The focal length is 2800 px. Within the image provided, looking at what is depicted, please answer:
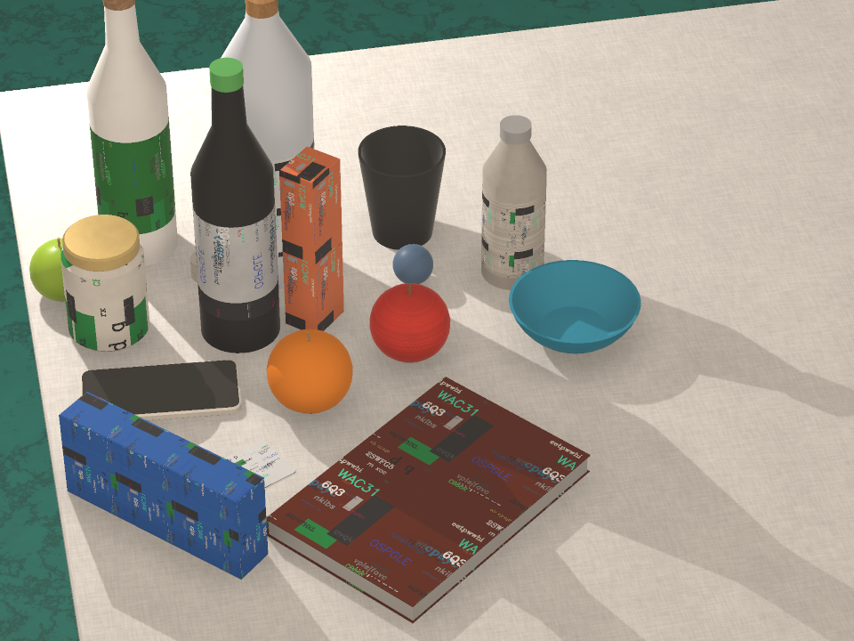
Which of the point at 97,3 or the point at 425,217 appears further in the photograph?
the point at 97,3

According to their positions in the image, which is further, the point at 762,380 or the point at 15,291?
the point at 15,291

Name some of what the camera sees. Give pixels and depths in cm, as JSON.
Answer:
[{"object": "book", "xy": [428, 498], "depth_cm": 246.6}, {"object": "bowl", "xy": [575, 305], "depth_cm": 269.8}]

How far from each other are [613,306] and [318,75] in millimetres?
506

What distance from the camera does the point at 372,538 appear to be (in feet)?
7.96

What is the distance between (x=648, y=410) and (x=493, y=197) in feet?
0.84

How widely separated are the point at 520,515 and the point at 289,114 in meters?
0.44

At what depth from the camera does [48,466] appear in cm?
355.6

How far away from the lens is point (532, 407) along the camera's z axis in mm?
2591

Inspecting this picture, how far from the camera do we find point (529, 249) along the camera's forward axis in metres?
2.70

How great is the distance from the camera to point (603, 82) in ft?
9.84

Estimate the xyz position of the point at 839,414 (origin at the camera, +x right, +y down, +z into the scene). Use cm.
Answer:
(38.1, 8.7, 258.2)

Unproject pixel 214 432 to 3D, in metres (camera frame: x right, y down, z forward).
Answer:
(-0.195, 0.102, 2.564)

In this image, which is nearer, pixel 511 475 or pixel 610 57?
pixel 511 475

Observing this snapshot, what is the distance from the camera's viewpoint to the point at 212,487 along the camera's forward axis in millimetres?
2372

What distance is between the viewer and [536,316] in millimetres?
2681

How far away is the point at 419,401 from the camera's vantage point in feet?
8.42

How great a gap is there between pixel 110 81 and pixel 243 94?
0.601 ft
